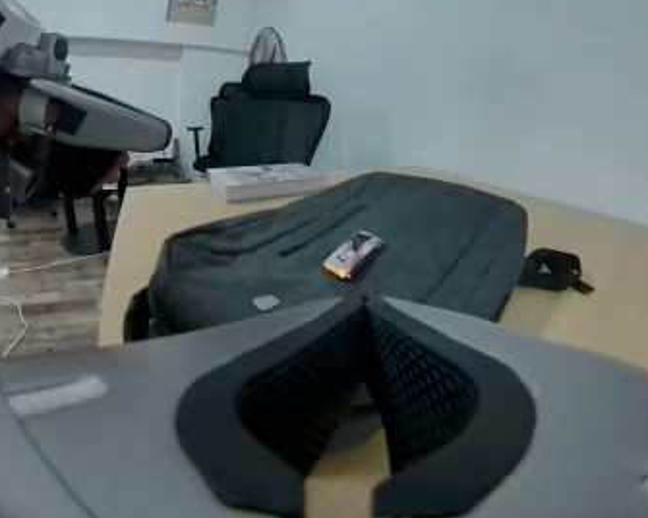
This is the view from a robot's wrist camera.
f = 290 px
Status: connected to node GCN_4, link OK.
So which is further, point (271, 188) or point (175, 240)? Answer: Point (271, 188).
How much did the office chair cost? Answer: Can't tell from the photo.
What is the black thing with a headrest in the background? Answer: It is an office chair.
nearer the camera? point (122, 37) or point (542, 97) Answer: Point (542, 97).
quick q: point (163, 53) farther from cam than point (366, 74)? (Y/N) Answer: Y.
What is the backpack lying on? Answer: The wooden table.
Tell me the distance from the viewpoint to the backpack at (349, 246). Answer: 347 millimetres.
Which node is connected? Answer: The connected node is GCN_4.
